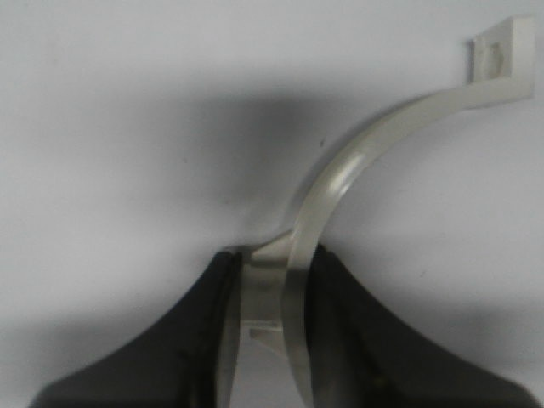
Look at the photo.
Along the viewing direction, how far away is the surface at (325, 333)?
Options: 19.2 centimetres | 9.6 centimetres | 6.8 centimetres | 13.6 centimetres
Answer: 9.6 centimetres
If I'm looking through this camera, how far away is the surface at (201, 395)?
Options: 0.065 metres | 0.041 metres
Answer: 0.065 metres
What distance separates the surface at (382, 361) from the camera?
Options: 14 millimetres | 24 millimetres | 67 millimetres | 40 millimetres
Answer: 67 millimetres
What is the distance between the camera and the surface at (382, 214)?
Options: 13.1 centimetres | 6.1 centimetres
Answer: 13.1 centimetres
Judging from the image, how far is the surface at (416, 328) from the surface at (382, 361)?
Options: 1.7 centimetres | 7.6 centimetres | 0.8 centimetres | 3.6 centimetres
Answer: 7.6 centimetres
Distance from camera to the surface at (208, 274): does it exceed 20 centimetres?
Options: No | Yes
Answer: No
